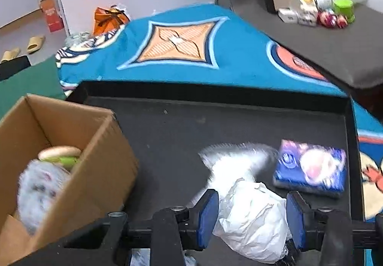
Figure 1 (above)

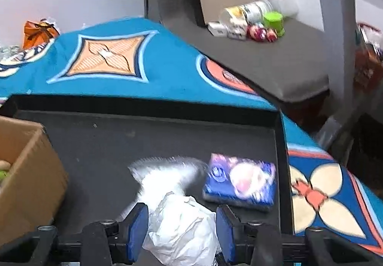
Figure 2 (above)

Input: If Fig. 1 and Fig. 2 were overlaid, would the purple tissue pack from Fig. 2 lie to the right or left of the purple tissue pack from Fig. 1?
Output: Left
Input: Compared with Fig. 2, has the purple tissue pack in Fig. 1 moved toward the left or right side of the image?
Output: Right
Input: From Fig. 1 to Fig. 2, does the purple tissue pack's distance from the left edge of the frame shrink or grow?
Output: Shrink
